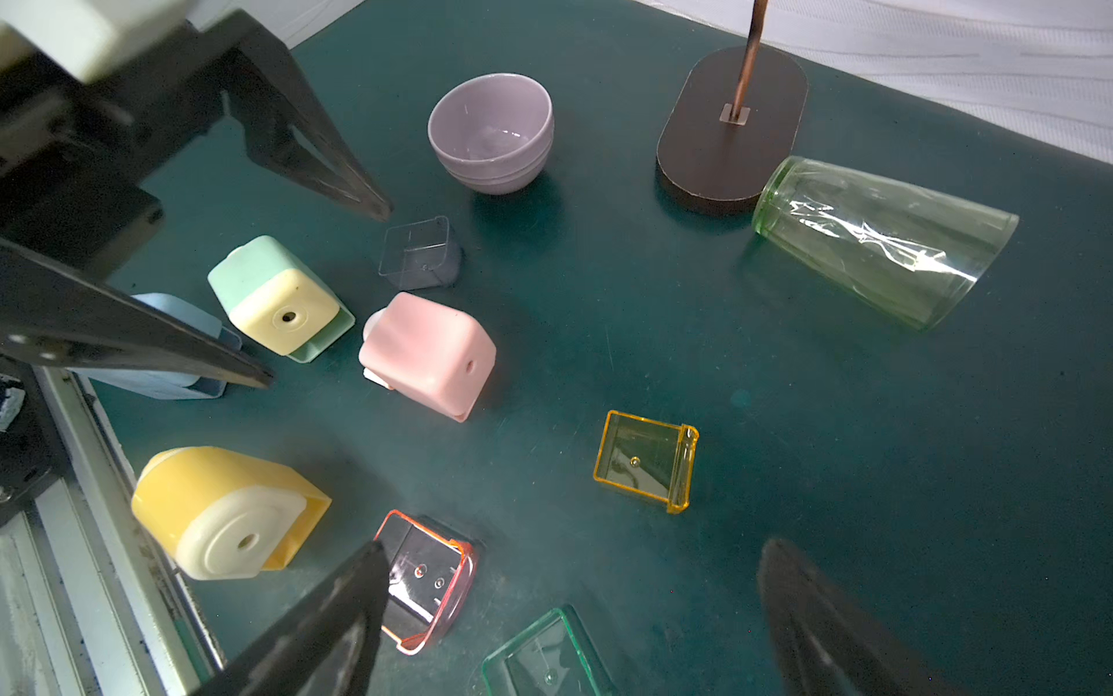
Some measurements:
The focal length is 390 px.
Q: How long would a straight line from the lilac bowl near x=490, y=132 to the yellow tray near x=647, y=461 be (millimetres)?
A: Approx. 336 mm.
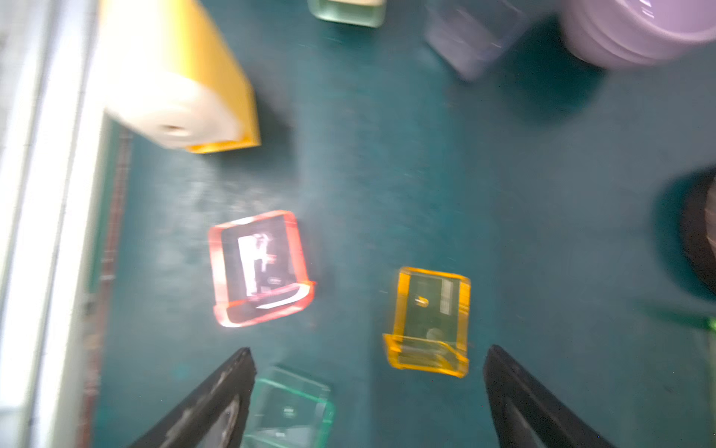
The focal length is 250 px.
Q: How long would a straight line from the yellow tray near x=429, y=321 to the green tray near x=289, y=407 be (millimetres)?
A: Approx. 118 mm.
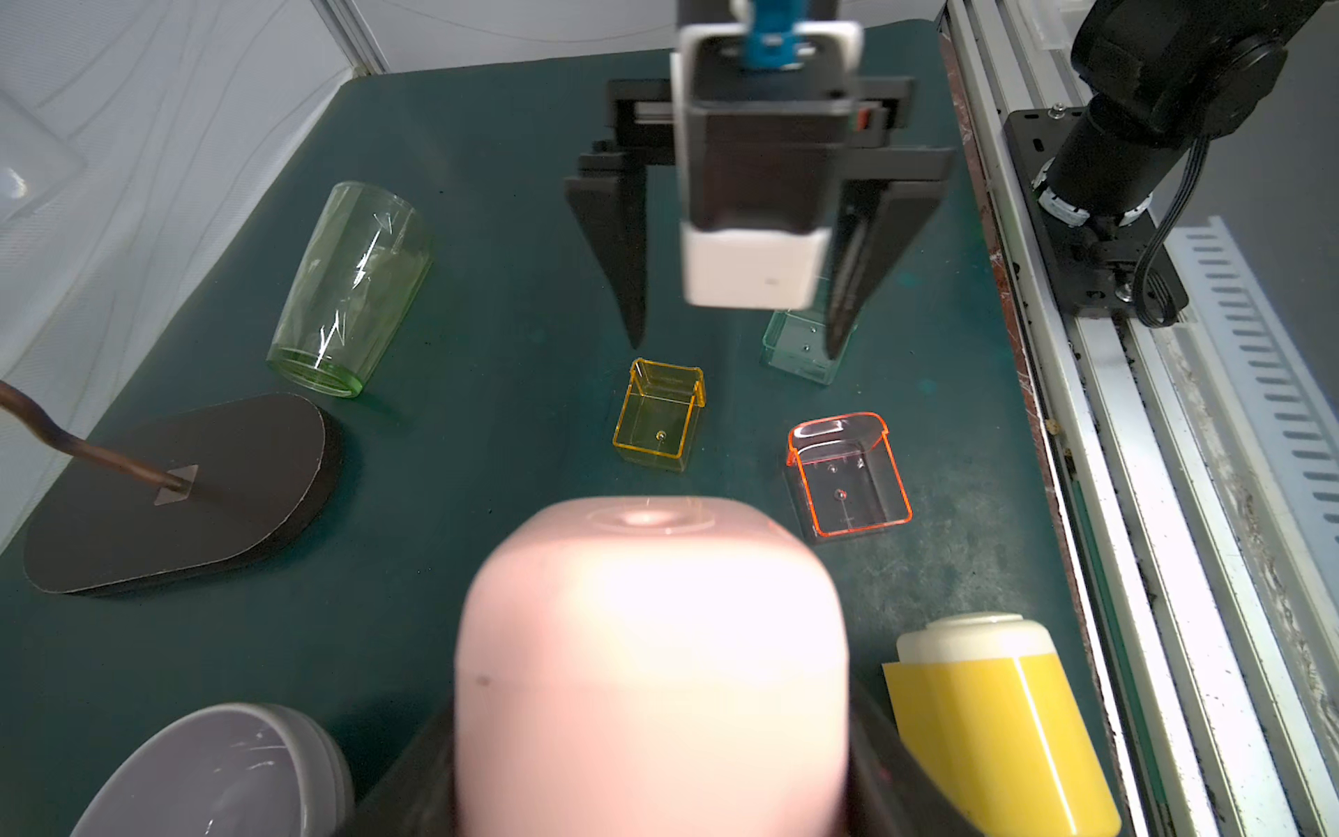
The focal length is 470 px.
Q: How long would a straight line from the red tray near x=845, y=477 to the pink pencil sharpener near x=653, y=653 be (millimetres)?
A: Approx. 251 mm.
